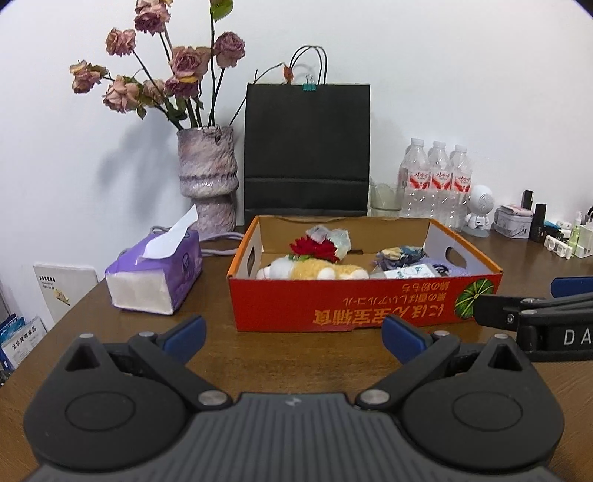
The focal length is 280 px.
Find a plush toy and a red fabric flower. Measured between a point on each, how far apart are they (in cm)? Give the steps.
Plush toy: at (282, 268), depth ≈ 33.1 cm
Red fabric flower: at (303, 246), depth ≈ 32.6 cm
Gap in the image plane ≈ 3.6 cm
Depth gap = 33.1 - 32.6 = 0.5 cm
Straight-line distance = sqrt(gap in the image plane^2 + depth gap^2) = sqrt(3.6^2 + 0.5^2) = 3.6 cm
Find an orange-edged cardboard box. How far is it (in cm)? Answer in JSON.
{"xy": [264, 305], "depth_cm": 28.6}
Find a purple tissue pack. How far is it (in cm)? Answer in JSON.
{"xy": [141, 283], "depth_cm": 30.7}
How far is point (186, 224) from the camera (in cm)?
37.7
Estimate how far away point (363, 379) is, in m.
0.24
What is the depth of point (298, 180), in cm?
54.9
